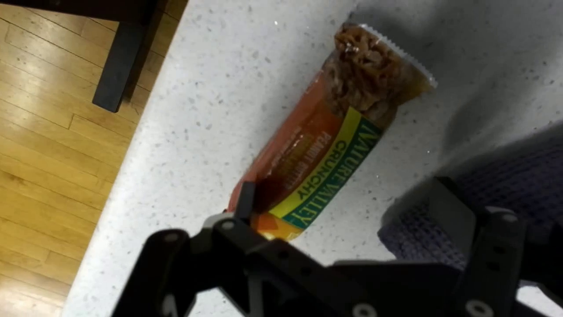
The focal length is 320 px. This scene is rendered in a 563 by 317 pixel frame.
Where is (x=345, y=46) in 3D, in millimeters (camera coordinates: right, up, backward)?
(27, 48, -138)

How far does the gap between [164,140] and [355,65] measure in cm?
10.6

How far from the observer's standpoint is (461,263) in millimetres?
148

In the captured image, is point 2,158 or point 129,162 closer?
point 129,162

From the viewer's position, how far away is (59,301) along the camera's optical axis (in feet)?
3.976

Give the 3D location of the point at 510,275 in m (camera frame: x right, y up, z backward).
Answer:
(0.058, -0.030, -0.083)

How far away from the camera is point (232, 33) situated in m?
0.158

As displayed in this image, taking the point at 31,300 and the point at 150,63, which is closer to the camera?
the point at 150,63

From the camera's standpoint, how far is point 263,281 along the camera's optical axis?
0.311 feet

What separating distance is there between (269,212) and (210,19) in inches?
3.83

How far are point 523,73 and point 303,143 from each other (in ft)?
0.387

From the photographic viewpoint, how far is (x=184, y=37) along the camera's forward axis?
0.520 feet

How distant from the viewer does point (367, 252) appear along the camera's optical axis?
0.643 feet

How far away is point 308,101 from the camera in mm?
147

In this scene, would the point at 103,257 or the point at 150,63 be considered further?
the point at 150,63

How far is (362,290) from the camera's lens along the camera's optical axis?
0.251ft

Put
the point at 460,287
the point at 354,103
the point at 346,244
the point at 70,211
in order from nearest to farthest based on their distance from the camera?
the point at 460,287 → the point at 354,103 → the point at 346,244 → the point at 70,211

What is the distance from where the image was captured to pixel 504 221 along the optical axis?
4.54 inches

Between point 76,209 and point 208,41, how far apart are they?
1177 mm

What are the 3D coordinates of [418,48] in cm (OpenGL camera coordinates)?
(6.6, 5.4, -15.8)

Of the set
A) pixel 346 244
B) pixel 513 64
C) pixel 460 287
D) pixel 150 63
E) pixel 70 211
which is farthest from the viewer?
pixel 70 211

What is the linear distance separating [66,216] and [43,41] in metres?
0.566

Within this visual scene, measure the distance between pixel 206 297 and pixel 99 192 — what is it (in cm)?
104.6
